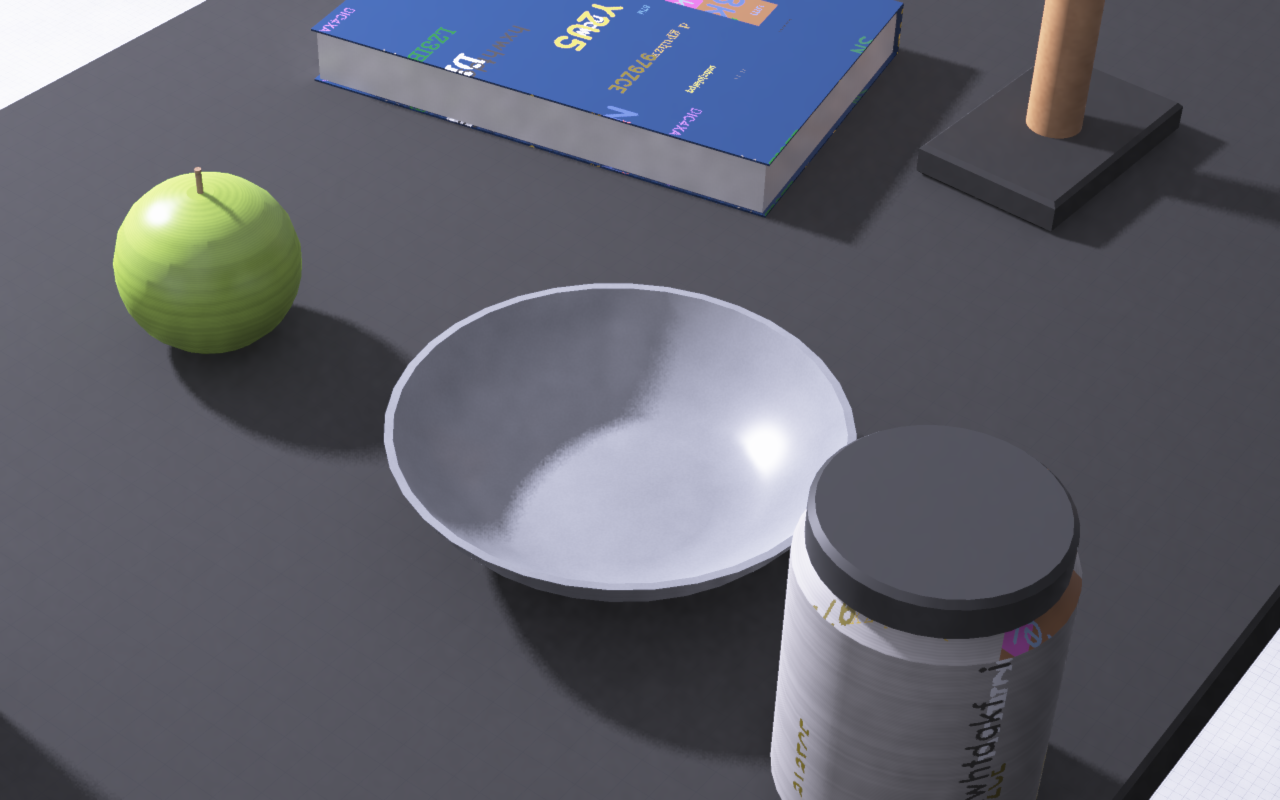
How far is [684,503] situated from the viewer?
793 millimetres

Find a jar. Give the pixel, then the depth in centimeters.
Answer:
[925, 621], 60.6 centimeters

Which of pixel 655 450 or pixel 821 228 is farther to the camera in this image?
pixel 821 228

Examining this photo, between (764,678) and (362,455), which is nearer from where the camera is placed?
(764,678)

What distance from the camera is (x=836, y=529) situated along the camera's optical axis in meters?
0.622

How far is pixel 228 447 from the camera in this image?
0.815 meters

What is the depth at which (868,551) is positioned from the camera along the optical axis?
0.616 metres

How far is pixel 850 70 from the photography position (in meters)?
0.988

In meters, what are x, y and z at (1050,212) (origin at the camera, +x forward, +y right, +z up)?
(0.926, 0.169, 0.077)

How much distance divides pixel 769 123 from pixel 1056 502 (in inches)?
13.67

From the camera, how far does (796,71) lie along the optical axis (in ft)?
3.200

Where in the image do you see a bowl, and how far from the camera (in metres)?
(615, 439), 0.818 metres

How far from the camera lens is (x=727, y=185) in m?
0.937

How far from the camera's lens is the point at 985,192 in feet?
3.097

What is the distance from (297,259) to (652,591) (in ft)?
0.708

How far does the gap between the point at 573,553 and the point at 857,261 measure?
211mm

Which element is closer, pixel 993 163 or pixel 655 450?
pixel 655 450

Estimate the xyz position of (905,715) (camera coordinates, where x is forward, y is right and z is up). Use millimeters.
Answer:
(626, 74, -88)

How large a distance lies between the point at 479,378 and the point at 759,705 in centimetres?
17.0
